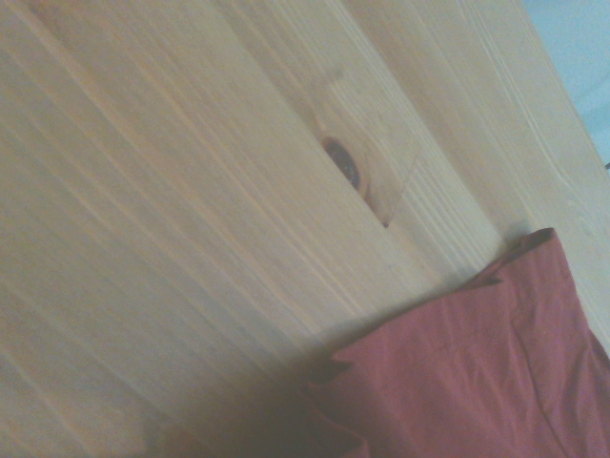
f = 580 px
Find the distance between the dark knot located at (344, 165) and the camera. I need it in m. 0.184
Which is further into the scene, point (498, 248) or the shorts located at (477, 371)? point (498, 248)
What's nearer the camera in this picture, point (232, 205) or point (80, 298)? point (80, 298)
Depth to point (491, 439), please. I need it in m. 0.200
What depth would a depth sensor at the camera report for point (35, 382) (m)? 0.103
